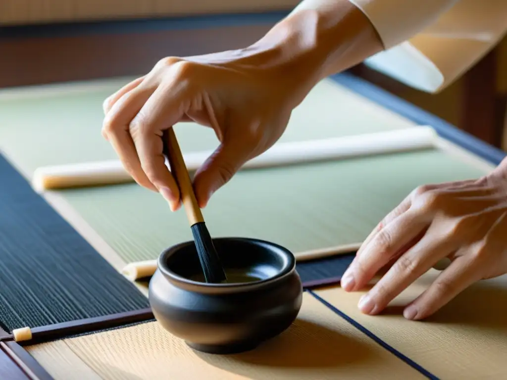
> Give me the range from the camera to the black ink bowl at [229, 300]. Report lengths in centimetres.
74.5 centimetres
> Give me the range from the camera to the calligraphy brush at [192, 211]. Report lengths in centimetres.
78.9 centimetres
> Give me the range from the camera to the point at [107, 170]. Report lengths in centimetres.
110.0 centimetres
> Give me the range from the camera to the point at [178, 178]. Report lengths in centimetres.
80.7 centimetres
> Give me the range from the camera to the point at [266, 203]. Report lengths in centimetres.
105.8 centimetres
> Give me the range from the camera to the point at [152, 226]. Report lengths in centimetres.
99.7 centimetres
